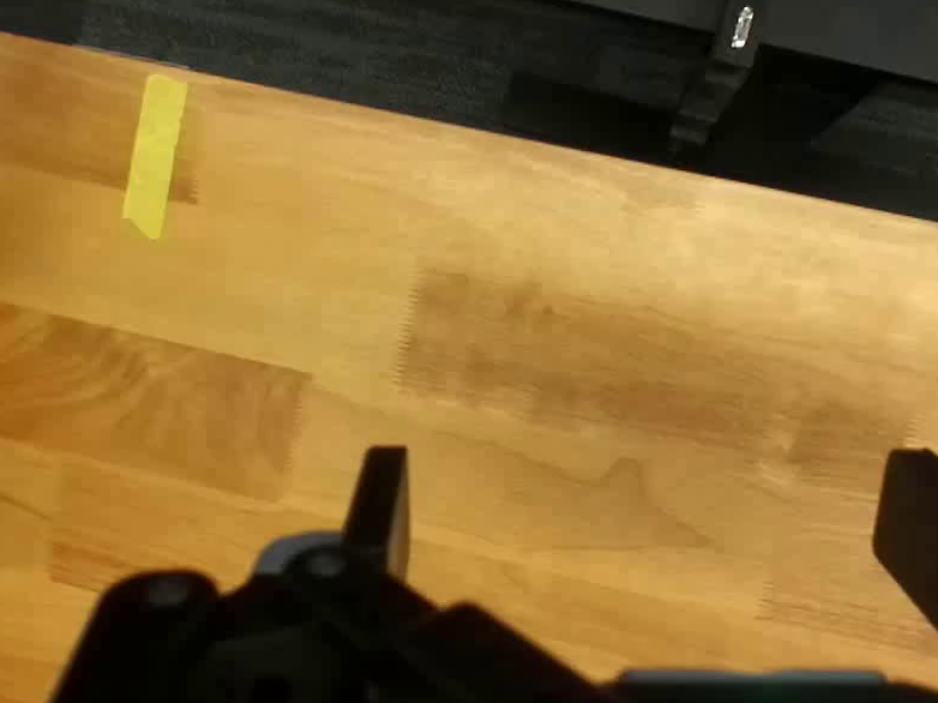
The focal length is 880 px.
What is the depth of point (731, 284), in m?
0.456
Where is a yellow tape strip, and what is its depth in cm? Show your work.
Position in the image: (154, 157)
Endpoints: (140, 231), (167, 76)
Apparent size = √((167 − 140)² + (231 − 76)²) = 157 px
True size ≈ 8.6 cm
Depth = focal length × true size / apparent size = 880 × 8.6 / 157 = 48.2 cm
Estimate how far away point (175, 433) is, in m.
0.498
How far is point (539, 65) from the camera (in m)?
1.191
